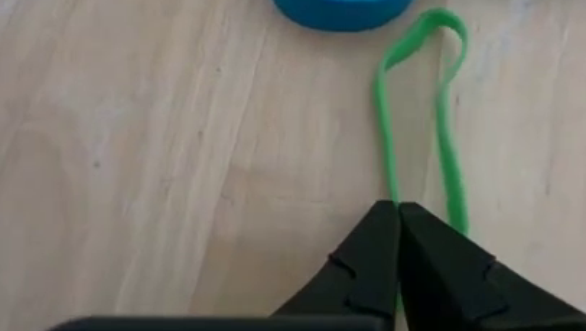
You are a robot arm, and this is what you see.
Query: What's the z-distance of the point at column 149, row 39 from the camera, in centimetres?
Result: About 11.1 centimetres
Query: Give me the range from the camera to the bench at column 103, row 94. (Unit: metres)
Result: About 0.107 metres
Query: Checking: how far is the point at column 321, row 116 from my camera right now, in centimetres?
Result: About 11.2 centimetres
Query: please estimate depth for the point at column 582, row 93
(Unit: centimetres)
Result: About 11.9 centimetres
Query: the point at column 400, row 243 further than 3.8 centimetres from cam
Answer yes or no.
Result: Yes
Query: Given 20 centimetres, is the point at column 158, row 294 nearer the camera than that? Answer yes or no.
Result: Yes
